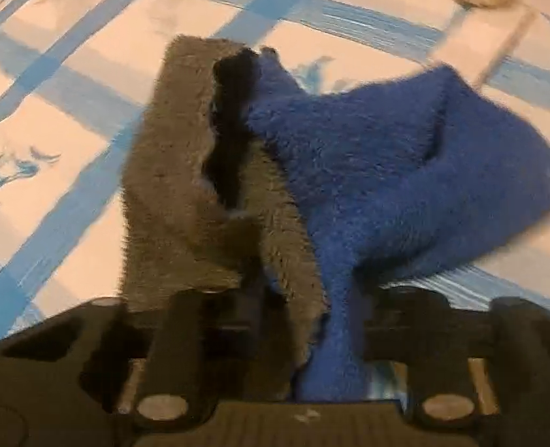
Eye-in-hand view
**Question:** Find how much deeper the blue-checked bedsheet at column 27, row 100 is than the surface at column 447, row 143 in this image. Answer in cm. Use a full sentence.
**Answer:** The additional distance from the camera to the blue-checked bedsheet at column 27, row 100, beyond the surface at column 447, row 143, is 11.9 centimeters.

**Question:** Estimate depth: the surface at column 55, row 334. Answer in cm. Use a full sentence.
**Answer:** The distance between the camera and the surface at column 55, row 334 comes out to 8.5 centimeters.

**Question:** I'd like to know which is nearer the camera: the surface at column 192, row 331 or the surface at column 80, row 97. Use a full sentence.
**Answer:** In the comparison between the surface at column 192, row 331 and the surface at column 80, row 97, the closer to the camera is the surface at column 192, row 331.

